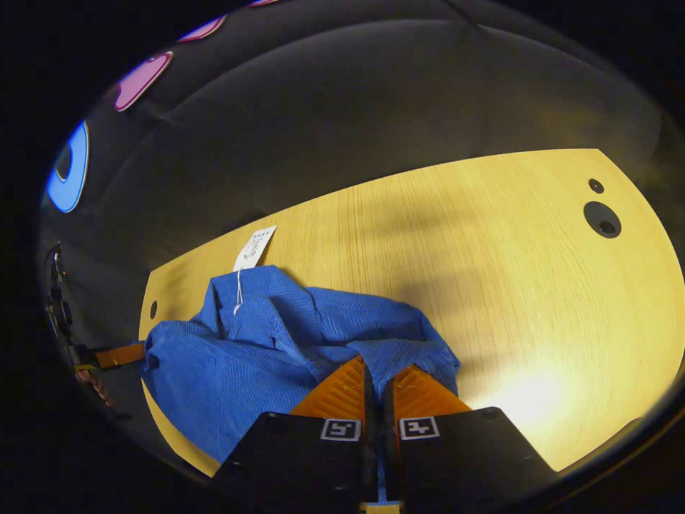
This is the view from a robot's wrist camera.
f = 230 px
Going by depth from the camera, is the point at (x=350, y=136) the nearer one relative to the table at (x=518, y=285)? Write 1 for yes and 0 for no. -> 0
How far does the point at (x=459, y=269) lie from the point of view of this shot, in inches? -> Depth: 7 inches.
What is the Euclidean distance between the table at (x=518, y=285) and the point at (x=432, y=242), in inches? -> About 4 inches apart.
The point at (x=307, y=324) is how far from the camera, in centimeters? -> Its depth is about 20 centimeters.
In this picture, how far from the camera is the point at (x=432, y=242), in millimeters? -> Estimated at 207 millimeters.
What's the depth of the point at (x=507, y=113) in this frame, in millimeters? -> 161 millimeters.
